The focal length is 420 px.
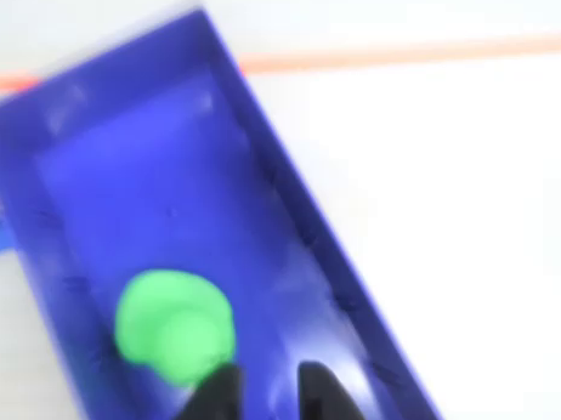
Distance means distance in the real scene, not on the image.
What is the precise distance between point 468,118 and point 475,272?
3.86 inches

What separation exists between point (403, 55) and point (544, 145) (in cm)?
10.0

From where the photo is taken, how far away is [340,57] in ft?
0.932

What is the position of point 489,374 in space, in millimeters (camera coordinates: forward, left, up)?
(222, -103, -82)

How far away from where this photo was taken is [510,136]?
28.4cm

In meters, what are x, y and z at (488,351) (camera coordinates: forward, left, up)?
(0.228, -0.105, -0.072)

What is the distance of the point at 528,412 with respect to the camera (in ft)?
0.709

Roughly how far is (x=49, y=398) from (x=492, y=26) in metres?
0.345

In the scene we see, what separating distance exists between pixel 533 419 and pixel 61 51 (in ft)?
1.088

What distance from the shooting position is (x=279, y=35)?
28.1 centimetres

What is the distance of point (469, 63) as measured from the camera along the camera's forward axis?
0.300 meters

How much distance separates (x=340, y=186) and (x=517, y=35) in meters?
0.157

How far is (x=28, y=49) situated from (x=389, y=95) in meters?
0.231

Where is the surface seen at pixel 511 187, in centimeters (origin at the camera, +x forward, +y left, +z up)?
(27.2, -13.3, 1.2)

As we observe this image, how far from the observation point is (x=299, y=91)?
0.283 m

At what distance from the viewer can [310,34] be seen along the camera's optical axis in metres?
0.284

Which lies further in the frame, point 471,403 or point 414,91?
point 414,91

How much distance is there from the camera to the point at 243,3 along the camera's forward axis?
0.287m

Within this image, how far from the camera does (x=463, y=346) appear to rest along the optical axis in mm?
227

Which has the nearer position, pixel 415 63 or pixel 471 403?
pixel 471 403

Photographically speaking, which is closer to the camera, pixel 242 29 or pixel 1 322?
pixel 1 322
